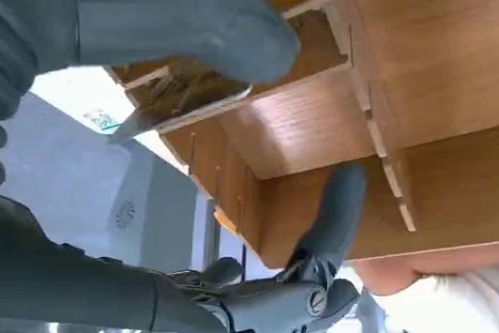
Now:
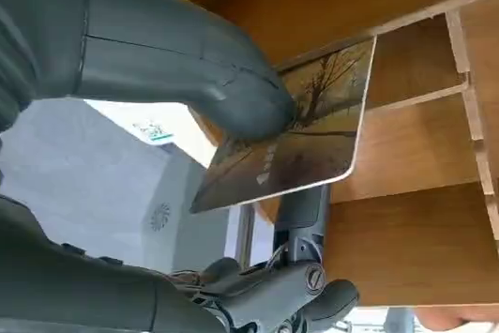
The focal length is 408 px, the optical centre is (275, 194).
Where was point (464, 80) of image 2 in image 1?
[347, 60]
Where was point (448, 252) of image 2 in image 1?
[367, 214]
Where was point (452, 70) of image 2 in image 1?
[336, 53]
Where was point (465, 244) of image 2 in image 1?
[381, 206]
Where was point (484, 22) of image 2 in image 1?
[374, 13]
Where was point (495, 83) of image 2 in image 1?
[391, 64]
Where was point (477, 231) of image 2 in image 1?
[391, 194]
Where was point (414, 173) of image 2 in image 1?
[337, 147]
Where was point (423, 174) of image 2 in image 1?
[345, 148]
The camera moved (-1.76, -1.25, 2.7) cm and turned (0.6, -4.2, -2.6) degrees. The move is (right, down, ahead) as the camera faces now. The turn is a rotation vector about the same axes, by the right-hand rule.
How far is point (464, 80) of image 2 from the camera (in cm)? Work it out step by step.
Match in image 1: (347, 60)
Lens distortion: small
With the camera's turn undone = (347, 60) rotated by (-0.6, 4.2, 2.6) degrees = (384, 67)
Shift in x = 384 - 464 = -80 px
Pixels from centre = 384 - 275 = 109 px
Depth = (focal length * move right - pixels from centre * move ahead) / shift = (408 * (-1.76) - 109 * 2.7) / (-80) = (-718.08 - 294.3) / (-80) = -1012.38 / (-80) = 12.7 cm
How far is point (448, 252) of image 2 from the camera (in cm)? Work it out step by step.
Match in image 1: (367, 214)
Lens distortion: small
With the camera's turn undone = (367, 214) rotated by (-0.6, 4.2, 2.6) degrees = (398, 224)
Shift in x = 398 - 448 = -50 px
Pixels from centre = 398 - 275 = 123 px
Depth = (focal length * move right - pixels from centre * move ahead) / shift = (408 * (-1.76) - 123 * 2.7) / (-50) = (-718.08 - 332.1) / (-50) = -1050.18 / (-50) = 21.0 cm
